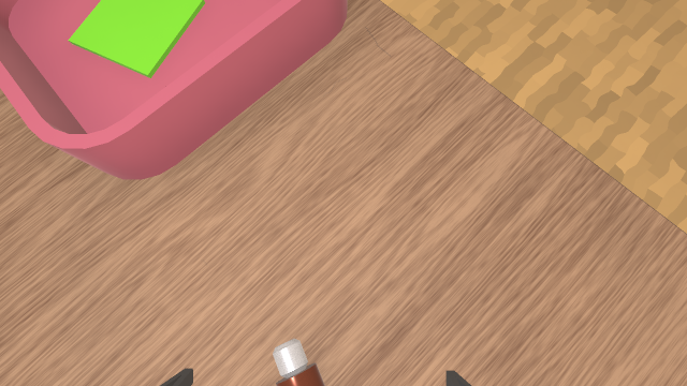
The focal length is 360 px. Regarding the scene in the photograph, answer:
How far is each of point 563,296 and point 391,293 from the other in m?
0.084

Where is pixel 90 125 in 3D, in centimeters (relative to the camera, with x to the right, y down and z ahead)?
(-15.1, -4.0, 21.4)

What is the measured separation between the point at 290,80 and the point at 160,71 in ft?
0.268

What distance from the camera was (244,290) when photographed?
184 millimetres

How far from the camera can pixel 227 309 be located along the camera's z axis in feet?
0.597

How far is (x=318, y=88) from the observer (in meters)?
0.217

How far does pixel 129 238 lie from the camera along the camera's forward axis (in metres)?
0.195

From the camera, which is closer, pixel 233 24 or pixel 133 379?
pixel 133 379

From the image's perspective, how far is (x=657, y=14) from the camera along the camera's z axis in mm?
970

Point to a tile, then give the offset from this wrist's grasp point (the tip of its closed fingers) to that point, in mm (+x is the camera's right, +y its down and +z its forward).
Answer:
(135, 31), offset (-123, -173, 92)

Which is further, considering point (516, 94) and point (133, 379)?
point (516, 94)

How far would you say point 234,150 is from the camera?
208 mm

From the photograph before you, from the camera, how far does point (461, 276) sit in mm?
181

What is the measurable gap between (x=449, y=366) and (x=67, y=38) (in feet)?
0.991

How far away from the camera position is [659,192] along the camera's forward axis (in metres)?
0.829

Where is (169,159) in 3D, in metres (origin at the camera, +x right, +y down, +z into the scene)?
(-0.097, -0.019, 0.199)

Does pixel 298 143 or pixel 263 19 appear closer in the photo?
pixel 263 19

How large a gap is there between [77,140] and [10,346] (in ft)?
0.374
